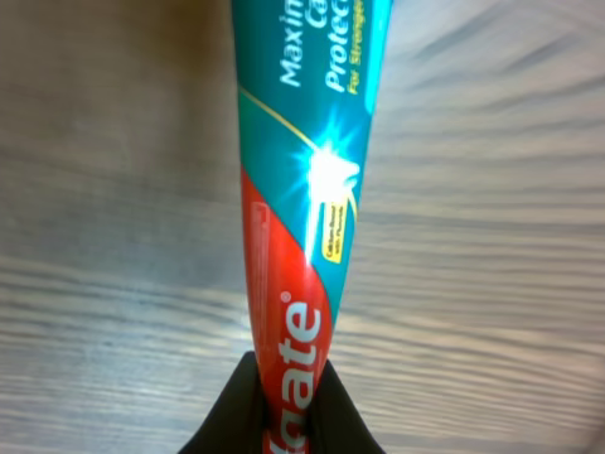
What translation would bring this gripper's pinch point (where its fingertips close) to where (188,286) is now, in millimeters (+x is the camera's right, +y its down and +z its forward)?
(-40, -10, 66)

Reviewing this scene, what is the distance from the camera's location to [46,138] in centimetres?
12.9

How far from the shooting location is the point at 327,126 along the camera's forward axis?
64 mm

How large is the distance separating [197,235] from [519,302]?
15.6 centimetres

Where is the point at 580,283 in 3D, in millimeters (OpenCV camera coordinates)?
(135, 27, 204)

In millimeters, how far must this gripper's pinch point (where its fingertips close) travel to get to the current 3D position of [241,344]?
86

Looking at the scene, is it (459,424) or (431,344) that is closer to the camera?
(431,344)

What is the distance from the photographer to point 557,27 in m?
0.150

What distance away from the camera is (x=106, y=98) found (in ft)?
0.420

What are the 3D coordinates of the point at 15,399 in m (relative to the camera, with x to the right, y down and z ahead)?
(-0.121, 0.073, 0.165)

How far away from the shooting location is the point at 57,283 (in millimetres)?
149

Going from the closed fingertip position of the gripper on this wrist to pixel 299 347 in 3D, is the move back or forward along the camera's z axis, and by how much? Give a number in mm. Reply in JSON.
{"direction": "back", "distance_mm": 25}

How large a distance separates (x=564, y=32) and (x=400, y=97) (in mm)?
64

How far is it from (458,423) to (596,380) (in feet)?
0.275

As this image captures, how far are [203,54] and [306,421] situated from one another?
11.1cm

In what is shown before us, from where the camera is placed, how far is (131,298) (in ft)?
0.516

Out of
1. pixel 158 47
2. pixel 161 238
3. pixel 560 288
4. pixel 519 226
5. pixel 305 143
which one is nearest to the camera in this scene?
pixel 305 143

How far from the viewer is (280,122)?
0.208ft

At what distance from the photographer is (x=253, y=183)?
0.067 meters

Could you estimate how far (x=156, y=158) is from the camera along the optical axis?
0.454 feet

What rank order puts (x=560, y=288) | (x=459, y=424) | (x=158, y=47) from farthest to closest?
(x=459, y=424) → (x=560, y=288) → (x=158, y=47)

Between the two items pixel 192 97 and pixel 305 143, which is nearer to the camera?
pixel 305 143

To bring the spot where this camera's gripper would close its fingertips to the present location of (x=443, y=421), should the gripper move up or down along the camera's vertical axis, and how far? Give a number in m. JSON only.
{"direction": "down", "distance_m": 0.072}

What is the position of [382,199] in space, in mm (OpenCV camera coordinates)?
(31, -11, 163)

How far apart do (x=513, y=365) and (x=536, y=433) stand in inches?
2.50

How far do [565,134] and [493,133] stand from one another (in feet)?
0.106
